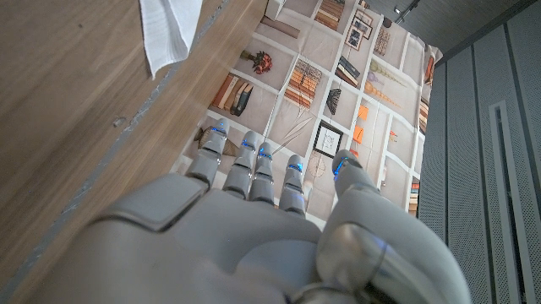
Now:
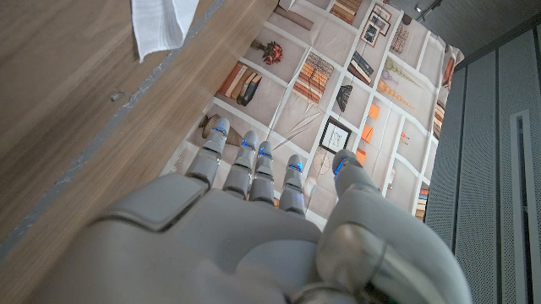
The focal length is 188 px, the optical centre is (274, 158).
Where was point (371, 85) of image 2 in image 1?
[358, 87]
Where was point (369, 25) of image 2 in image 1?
[353, 30]
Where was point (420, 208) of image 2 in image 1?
[412, 202]
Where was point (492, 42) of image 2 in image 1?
[467, 38]
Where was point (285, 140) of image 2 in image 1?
[280, 147]
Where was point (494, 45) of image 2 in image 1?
[470, 41]
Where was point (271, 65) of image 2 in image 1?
[262, 74]
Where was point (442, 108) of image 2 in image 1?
[426, 104]
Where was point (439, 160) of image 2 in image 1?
[428, 153]
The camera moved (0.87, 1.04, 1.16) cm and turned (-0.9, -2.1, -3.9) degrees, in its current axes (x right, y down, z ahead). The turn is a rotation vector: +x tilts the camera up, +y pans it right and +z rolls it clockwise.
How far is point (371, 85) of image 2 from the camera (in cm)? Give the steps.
Same point in image 1: (358, 87)
Lens distortion: small, but non-square pixels can throw off triangulation
Depth ≈ 73.7 cm
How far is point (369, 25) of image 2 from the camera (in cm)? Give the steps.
Same point in image 1: (353, 30)
Lens distortion: small, but non-square pixels can throw off triangulation
Depth ≈ 80.3 cm
